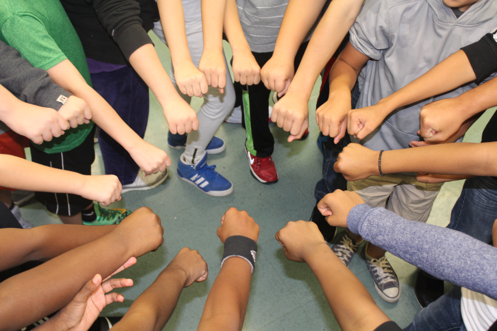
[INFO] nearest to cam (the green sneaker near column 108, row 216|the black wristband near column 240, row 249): The black wristband
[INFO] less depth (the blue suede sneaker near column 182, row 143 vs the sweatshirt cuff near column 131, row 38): The sweatshirt cuff
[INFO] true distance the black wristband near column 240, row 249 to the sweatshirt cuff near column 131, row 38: 0.6 metres
